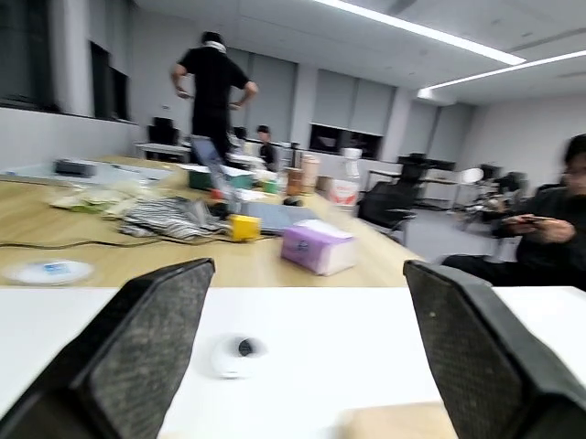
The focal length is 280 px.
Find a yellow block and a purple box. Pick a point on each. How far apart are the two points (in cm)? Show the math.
Yellow block: at (244, 226), depth ~ 57.2 cm
Purple box: at (314, 244), depth ~ 48.3 cm
Gap in the image plane ~ 14.5 cm
Depth gap = 57.2 - 48.3 = 8.9 cm
Total distance = sqrt(gap in the image plane**2 + depth gap**2) = sqrt(14.5**2 + 8.9**2) = 17.0 cm
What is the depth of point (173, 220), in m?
0.562
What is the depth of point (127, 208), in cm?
60.0
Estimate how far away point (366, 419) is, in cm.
18.7
